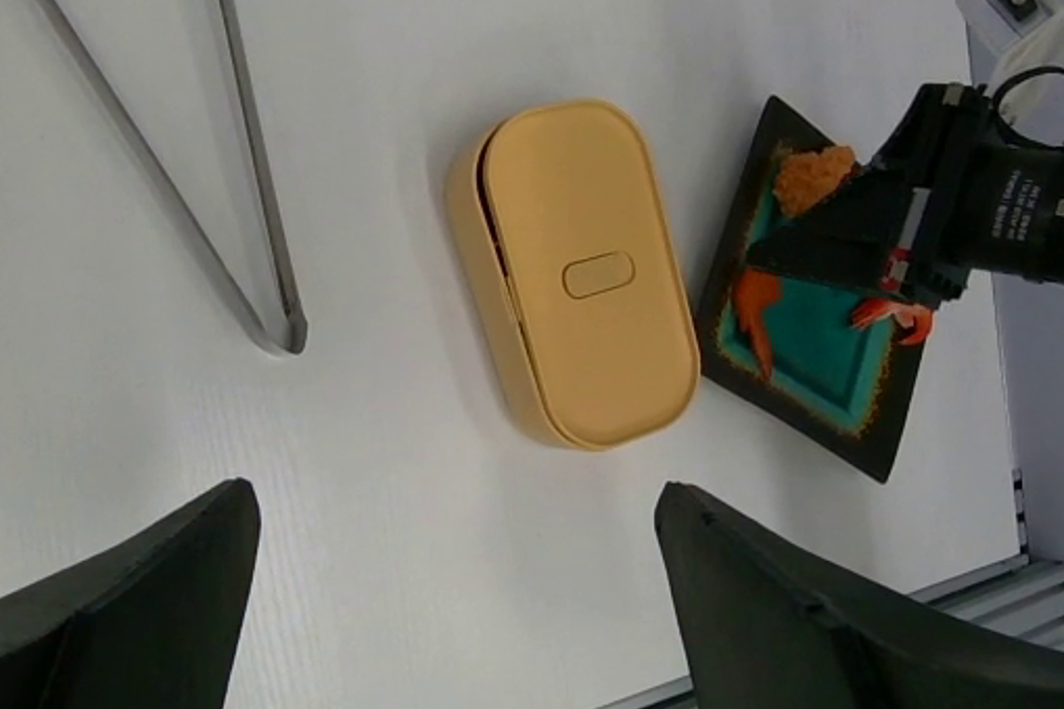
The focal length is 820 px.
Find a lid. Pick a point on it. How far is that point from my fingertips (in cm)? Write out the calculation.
Where the fingertips would meet: pixel (462, 506), depth ≈ 14.9 cm
Lid: pixel (569, 178), depth ≈ 44.0 cm
Ahead = object depth - fingertip depth = 44.0 - 14.9 = 29.1 cm
Right of the fingertips ≈ 5.4 cm
Down from the fingertips ≈ -13.9 cm
Straight-line distance = √(ahead² + right² + down²) = √(29.1² + 5.4² + (-13.9)²) = 32.7 cm
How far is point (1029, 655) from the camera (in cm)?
7.4
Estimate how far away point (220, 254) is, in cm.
40.4
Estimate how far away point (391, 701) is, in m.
0.439
